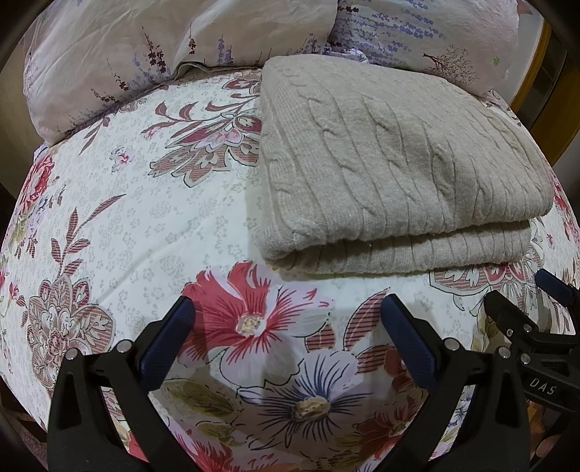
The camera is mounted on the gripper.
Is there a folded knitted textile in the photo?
Yes, a folded knitted textile is present.
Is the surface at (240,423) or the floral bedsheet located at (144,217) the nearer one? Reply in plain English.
That would be the surface at (240,423).
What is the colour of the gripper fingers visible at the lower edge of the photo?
The gripper fingers are black.
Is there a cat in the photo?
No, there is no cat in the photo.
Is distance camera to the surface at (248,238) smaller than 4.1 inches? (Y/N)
N.
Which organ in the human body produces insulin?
The pancreas
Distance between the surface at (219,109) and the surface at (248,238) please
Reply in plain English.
Best guess: 5.9 inches.
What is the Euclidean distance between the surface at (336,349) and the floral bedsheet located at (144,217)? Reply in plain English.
Roughly 5.9 inches.
